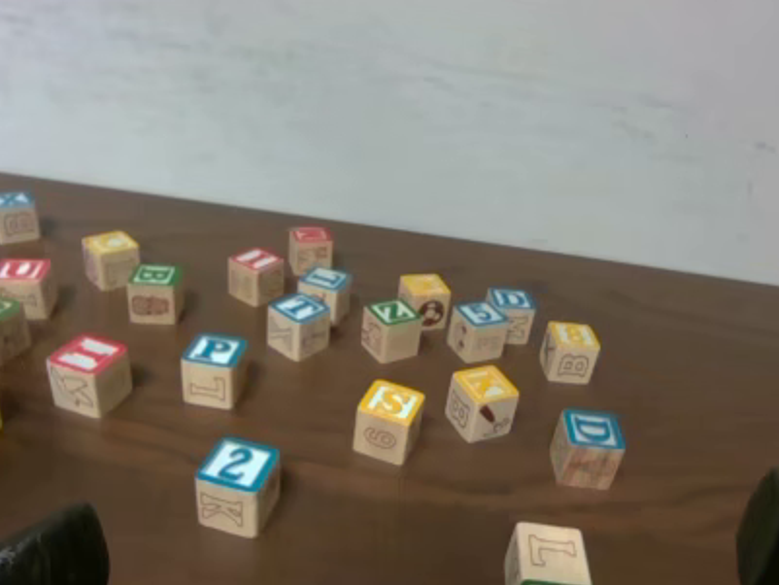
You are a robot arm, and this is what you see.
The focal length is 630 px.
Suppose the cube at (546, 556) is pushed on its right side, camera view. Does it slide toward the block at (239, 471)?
Yes.
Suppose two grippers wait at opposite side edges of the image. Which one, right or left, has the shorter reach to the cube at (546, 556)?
Right.
